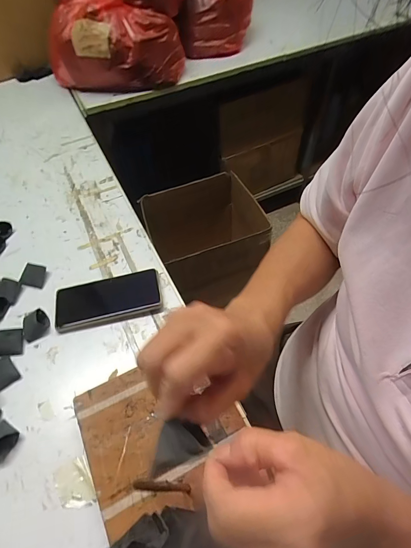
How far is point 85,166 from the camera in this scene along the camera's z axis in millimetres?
715

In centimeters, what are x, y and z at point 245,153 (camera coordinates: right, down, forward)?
(16.0, -48.2, 127.7)

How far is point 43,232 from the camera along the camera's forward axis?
60.7 cm

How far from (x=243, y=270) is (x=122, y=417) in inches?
30.95

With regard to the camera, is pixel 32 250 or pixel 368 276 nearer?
pixel 368 276

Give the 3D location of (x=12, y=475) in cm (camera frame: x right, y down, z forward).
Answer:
(-22.4, 23.3, 36.8)

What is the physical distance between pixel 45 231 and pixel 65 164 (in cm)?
19.8

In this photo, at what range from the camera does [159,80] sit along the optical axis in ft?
2.862

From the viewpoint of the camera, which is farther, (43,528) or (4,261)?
(4,261)

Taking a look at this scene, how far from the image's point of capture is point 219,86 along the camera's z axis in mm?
996

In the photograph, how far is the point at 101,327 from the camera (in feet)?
1.565

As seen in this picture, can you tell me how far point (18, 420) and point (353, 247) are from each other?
438mm

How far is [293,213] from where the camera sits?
168.7 centimetres

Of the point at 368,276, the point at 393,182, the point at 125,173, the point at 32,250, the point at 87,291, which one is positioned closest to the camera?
the point at 393,182

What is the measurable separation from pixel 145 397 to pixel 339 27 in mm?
1220

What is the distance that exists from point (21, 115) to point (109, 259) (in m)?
0.559

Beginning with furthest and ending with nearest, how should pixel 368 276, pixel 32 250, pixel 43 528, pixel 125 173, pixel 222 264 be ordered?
pixel 125 173 → pixel 222 264 → pixel 32 250 → pixel 43 528 → pixel 368 276

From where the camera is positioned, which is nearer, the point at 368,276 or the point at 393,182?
the point at 393,182

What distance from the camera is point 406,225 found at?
0.229 metres

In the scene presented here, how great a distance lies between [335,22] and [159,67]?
0.604 metres

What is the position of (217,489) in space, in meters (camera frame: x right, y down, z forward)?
(0.006, 0.114, 0.168)

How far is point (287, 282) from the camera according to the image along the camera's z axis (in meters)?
0.307

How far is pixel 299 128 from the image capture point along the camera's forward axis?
1357 mm
